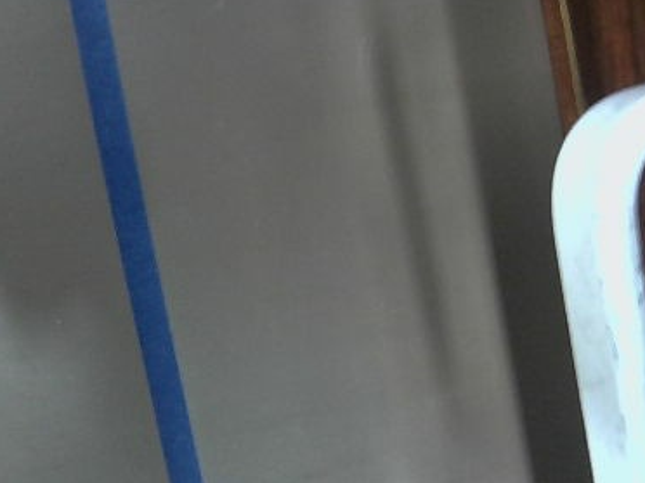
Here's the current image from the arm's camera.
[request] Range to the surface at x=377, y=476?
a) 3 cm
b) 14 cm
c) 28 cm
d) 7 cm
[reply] c)
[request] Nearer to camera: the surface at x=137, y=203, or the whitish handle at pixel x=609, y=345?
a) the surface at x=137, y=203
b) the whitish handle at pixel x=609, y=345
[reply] b)
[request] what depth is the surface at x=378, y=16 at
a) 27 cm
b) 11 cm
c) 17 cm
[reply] a)
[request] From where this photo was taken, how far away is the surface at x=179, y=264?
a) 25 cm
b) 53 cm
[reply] a)
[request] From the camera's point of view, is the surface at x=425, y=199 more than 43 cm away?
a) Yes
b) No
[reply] b)
